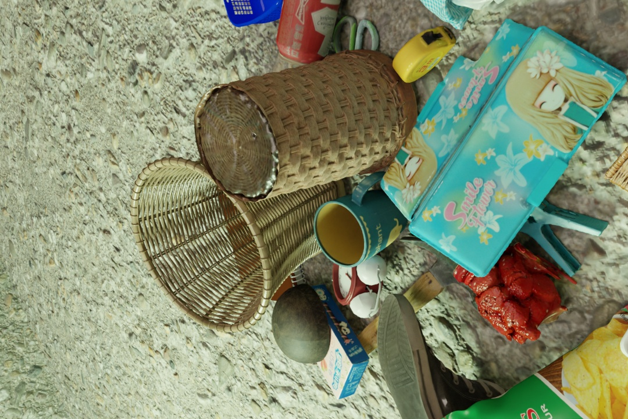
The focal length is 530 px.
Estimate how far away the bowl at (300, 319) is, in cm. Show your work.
Edges: (300, 284), (301, 363)
Physical size ≈ 11.9 cm
Apparent size = √((301 - 300)² + (363 - 284)²) = 79 px
Distance from the camera = focal length · physical size / apparent size = 530 · 11.9 / 79 = 79.8 cm
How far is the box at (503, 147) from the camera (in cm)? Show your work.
Edges: (563, 37), (423, 242)
Physical size ≈ 24.6 cm
Apparent size = √((563 - 423)² + (242 - 37)²) = 248 px
Distance from the camera = focal length · physical size / apparent size = 530 · 24.6 / 248 = 52.6 cm
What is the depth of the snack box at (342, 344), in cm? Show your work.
Edges: (312, 286), (361, 377)
Physical size ≈ 15.6 cm
Apparent size = √((361 - 312)² + (377 - 286)²) = 103 px
Distance from the camera = focal length · physical size / apparent size = 530 · 15.6 / 103 = 80.3 cm
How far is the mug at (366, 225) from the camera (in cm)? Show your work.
Edges: (319, 248), (392, 202)
Physical size ≈ 10.7 cm
Apparent size = √((392 - 319)² + (248 - 202)²) = 86 px
Distance from the camera = focal length · physical size / apparent size = 530 · 10.7 / 86 = 65.9 cm
